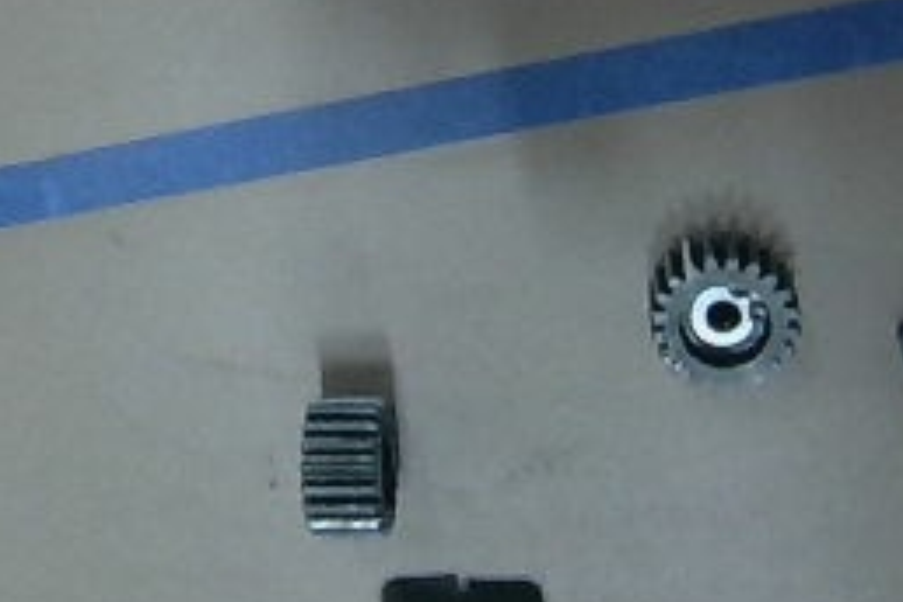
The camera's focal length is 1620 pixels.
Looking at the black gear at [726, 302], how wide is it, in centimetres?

2.2 cm.

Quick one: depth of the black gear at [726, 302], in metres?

0.256 m.

